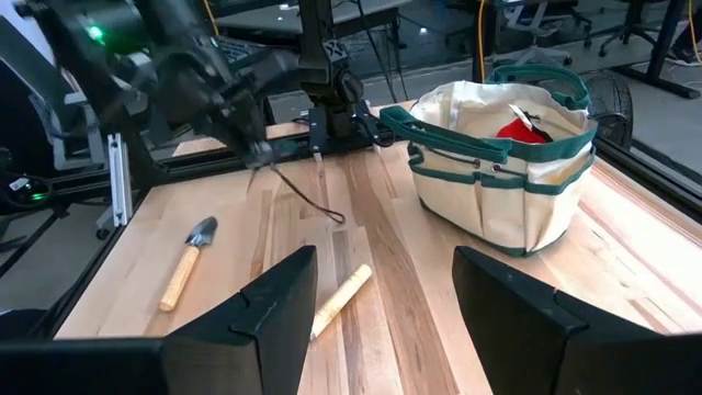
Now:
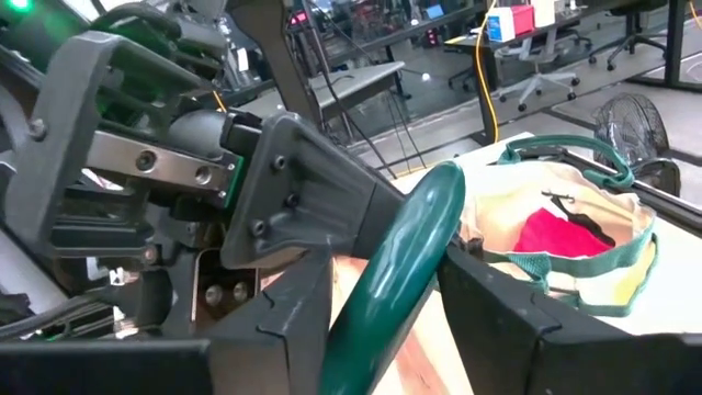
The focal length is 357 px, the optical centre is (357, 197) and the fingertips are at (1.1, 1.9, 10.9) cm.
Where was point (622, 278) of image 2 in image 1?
[561, 167]
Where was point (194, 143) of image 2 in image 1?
out of view
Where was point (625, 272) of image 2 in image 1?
[564, 163]
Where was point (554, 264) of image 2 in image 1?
[514, 147]
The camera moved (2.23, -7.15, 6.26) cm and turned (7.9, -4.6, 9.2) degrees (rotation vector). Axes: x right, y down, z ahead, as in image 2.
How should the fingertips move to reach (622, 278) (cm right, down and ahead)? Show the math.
Same point in image 1: (561, 167)
Lens distortion: small
Corrected for the turn = (561, 167) rotated by (-7.9, 4.6, -9.2) degrees = (595, 180)
Parallax in y = 180 - 278 = -98 px
Pixels from centre = 180 - 197 = -17 px
Depth = (focal length × move down - pixels from centre × move ahead) / parallax = (357 × (-7.15) - (-17) × 6.26) / (-98) = (-2552.55 - (-106.42)) / (-98) = -2446.13 / (-98) = 25.0 cm
Right of the camera ≈ 18.8 cm
Down from the camera ≈ 5.7 cm
Offset = (right, down, depth) - fingertips = (18.8, 5.7, 25.0) - (1.1, 1.9, 10.9) = (17.7, 3.8, 14.1) cm
If I closed now, would that point be between the fingertips? no
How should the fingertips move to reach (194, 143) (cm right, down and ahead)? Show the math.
Same point in image 1: out of view, so can't triangulate
Estimated depth ≈ 11.8 cm
Right of the camera = (x - centre x) × depth / focal length = (194 - 357) × 11.8 / 357 = -5.4 cm
Down from the camera = (y - centre y) × depth / focal length = (143 - 197) × 11.8 / 357 = -1.8 cm
Offset = (right, down, depth) - fingertips = (-5.4, -1.8, 11.8) - (1.1, 1.9, 10.9) = (-6.5, -3.7, 0.9) cm
If I closed now, would that point be between the fingertips? no
